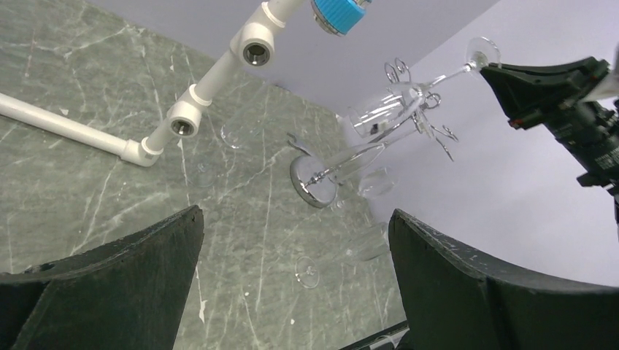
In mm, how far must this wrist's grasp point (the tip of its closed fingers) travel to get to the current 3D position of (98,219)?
397

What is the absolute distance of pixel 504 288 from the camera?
6.2 centimetres

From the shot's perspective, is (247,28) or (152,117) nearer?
(247,28)

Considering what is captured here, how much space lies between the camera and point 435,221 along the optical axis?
909 mm

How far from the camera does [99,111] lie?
502mm

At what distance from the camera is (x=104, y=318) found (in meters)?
0.08

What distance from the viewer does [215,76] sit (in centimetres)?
38.5

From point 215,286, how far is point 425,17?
2.755ft

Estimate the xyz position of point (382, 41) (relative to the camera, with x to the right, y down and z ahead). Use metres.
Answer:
(0.211, -0.386, 0.891)

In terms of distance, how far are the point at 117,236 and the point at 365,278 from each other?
0.57 m

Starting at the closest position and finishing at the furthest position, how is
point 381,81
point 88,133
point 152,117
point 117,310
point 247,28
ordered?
point 117,310 → point 247,28 → point 88,133 → point 152,117 → point 381,81

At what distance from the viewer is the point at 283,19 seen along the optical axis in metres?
0.34

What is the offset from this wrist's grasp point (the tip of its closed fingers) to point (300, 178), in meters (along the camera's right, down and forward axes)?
(-0.014, -0.014, 0.622)

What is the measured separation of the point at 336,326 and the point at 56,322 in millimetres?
654

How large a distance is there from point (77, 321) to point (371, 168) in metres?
1.02

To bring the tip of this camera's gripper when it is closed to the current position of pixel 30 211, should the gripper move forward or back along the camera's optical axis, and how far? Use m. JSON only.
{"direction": "forward", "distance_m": 0.229}

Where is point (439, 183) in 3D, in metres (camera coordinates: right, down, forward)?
(0.373, 0.018, 0.894)

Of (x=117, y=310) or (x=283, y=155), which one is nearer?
(x=117, y=310)

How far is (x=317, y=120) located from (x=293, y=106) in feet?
0.35

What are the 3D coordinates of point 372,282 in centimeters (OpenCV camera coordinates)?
(16.4, 27.1, 80.7)

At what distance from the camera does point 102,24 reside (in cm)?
59.0

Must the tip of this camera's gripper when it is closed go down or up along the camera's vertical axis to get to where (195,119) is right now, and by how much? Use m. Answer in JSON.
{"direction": "up", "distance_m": 0.092}

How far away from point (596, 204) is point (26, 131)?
3.372 feet

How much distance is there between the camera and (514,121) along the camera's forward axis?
432mm

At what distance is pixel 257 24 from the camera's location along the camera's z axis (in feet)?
1.08

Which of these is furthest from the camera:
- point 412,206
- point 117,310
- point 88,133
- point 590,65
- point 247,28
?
point 412,206
